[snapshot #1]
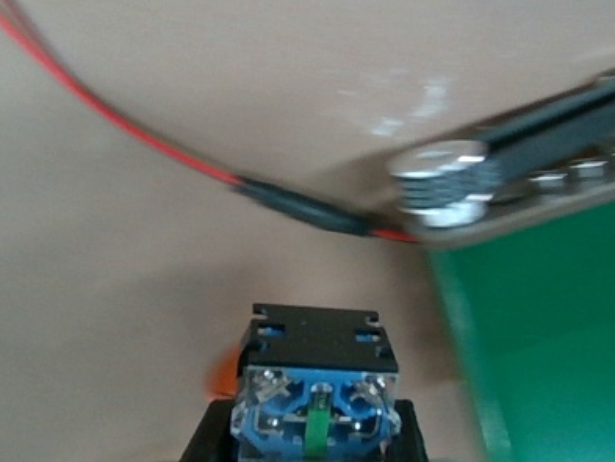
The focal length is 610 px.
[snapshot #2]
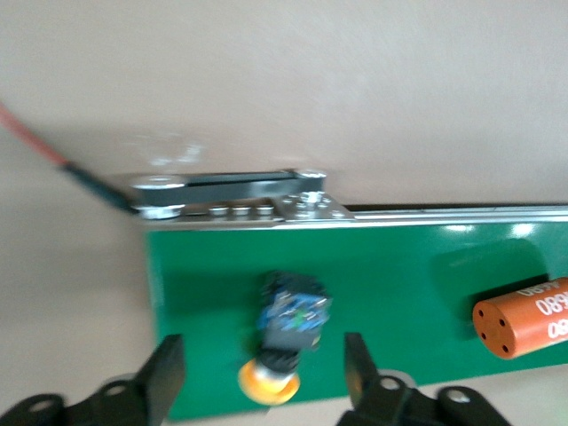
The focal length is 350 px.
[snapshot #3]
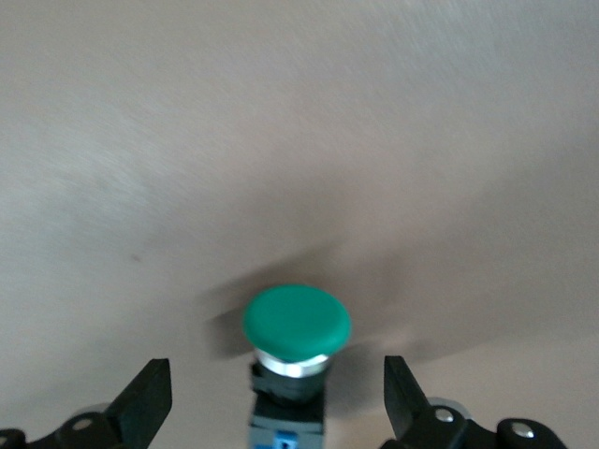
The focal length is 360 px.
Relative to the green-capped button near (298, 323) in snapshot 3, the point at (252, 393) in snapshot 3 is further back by 1.8 inches.
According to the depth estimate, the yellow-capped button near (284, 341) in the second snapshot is 8.6 inches from the camera.
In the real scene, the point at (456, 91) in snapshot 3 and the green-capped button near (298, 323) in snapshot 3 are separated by 3.9 inches, point to point.
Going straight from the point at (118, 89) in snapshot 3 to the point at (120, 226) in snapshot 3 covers 2.1 inches.
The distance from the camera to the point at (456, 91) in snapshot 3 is 5.0 inches.
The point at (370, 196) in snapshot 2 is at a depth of 11.9 inches.
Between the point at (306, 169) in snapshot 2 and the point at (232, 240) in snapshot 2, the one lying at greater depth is the point at (306, 169) in snapshot 2.
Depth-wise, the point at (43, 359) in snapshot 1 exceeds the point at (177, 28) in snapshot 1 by 1.7 inches.
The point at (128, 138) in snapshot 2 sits 9.6 inches from the camera.
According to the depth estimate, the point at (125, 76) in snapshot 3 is 5.2 inches from the camera.
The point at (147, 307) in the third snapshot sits 6.3 inches from the camera.
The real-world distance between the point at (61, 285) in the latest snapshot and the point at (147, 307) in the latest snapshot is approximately 1.6 inches.
